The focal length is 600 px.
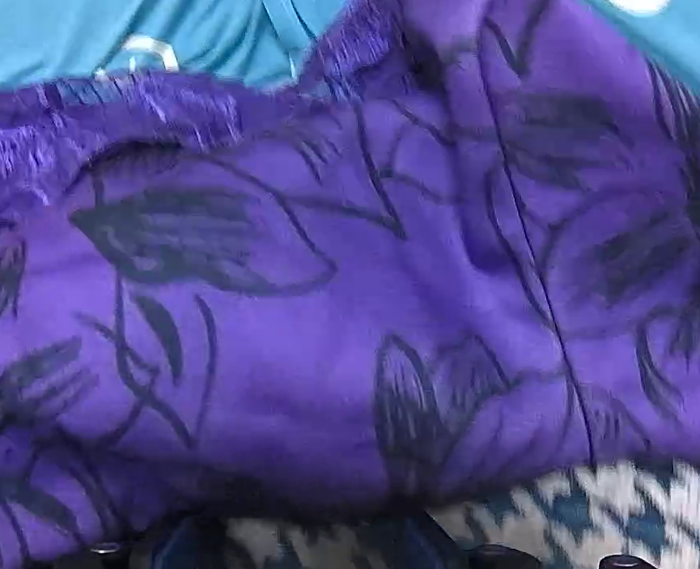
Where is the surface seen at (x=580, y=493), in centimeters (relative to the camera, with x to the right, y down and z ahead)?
(6.8, 5.7, 15.7)

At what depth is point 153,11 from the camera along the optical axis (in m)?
0.35

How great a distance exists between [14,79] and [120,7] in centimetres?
12.5

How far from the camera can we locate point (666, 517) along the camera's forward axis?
149 millimetres

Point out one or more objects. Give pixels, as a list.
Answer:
- cloth [289,302]

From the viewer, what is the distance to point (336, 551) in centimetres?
15.7

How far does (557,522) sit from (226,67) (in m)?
0.31

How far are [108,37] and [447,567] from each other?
1.313 ft

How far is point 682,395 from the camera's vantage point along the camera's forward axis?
144 mm

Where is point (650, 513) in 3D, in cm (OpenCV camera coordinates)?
(8.9, 6.2, 15.0)

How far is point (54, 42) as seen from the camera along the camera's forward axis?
1.267ft

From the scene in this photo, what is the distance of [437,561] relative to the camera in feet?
0.31

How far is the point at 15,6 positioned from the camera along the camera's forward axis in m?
0.39

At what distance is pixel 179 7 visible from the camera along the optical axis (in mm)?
347
